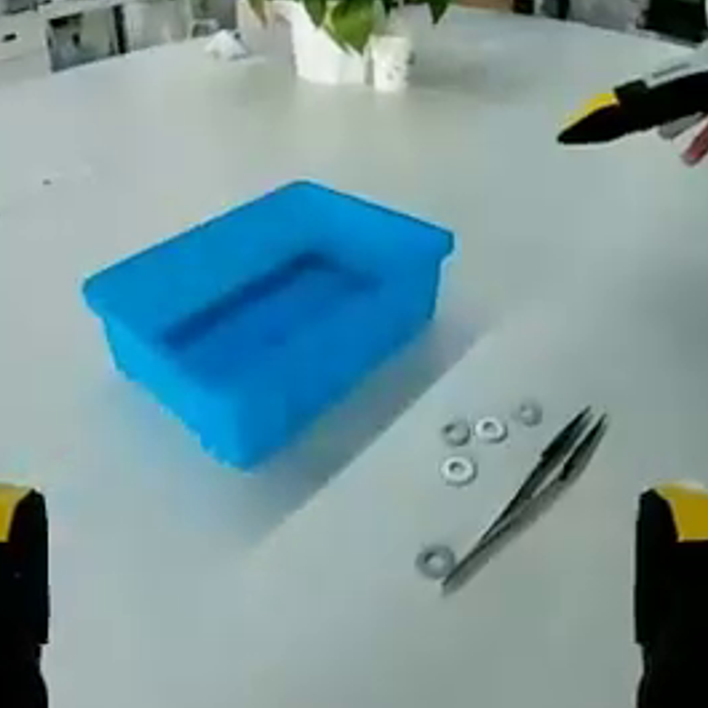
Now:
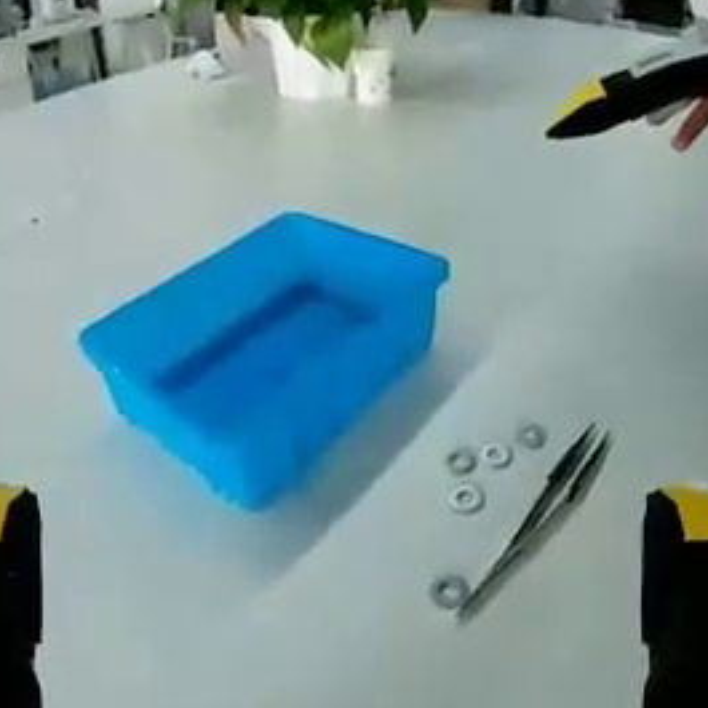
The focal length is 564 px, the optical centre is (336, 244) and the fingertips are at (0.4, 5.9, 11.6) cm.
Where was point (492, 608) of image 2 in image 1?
[479, 579]
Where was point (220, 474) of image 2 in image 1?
[212, 431]
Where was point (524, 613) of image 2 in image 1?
[513, 587]
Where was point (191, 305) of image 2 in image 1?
[196, 265]
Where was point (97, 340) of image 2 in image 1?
[101, 291]
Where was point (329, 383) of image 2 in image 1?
[328, 348]
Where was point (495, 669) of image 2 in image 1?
[483, 643]
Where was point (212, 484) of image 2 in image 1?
[203, 441]
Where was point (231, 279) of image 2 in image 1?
[238, 242]
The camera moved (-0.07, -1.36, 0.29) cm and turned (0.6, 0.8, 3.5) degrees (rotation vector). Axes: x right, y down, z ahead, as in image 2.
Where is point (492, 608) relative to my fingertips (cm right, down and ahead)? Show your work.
Match in image 1: (479, 579)
Lens distortion: too large to triangulate
Depth ≈ 17.8 cm
Right of the camera ≈ 6.0 cm
Down from the camera ≈ 14.0 cm
From the fingertips = (right, down, depth) - fingertips = (6.0, 14.0, 17.8) - (0.4, 5.9, 11.6) = (5.6, 8.1, 6.2) cm
Would the fingertips close on that exact spot? no
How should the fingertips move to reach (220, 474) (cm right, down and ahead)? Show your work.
Match in image 1: (212, 431)
Lens distortion: too large to triangulate
Depth ≈ 21.7 cm
Right of the camera ≈ -4.8 cm
Down from the camera ≈ 9.5 cm
From the fingertips = (right, down, depth) - fingertips = (-4.8, 9.5, 21.7) - (0.4, 5.9, 11.6) = (-5.2, 3.6, 10.1) cm
Would the fingertips close on that exact spot? no
